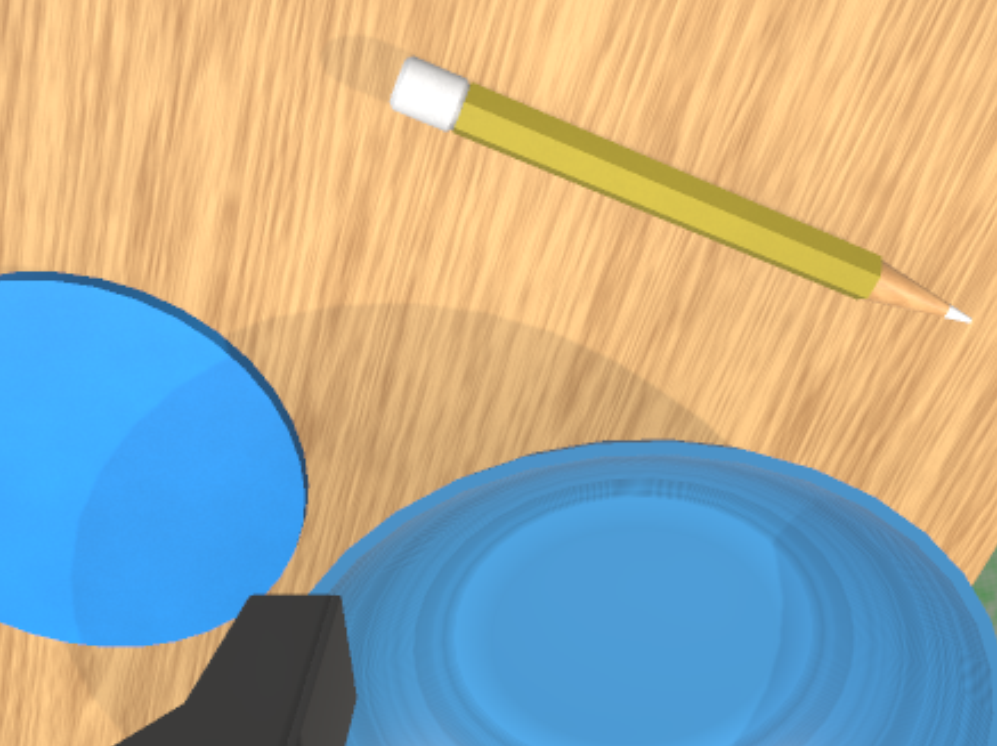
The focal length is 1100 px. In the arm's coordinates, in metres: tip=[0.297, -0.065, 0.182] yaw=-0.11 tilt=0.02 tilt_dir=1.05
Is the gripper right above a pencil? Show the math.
Pencil: at (653, 188)
Spot straight below the gripper: (646, 208)
Offset right in the image ≈ 0.002 m
Offset up in the image ≈ 0.004 m
Image right, in the arm's axes = (cos(yaw), sin(yaw)) = (cos(-0.11), sin(-0.11)) = (0.994, -0.110)
Image up, in the arm's axes = (-sin(yaw), cos(yaw)) = (0.110, 0.994)
Move = offset right × image right + offset up × image up = 0.002 × (0.994, -0.110) + 0.004 × (0.110, 0.994) = (0.002, 0.004) m
Target = tip + move = (0.297, -0.065) + (0.002, 0.004) = (0.299, -0.061) m
Distance to move = √(0.002² + 0.004²) = 0.004 m
Lined up (within 0.02 m)? 0.004 < 0.02, so yes
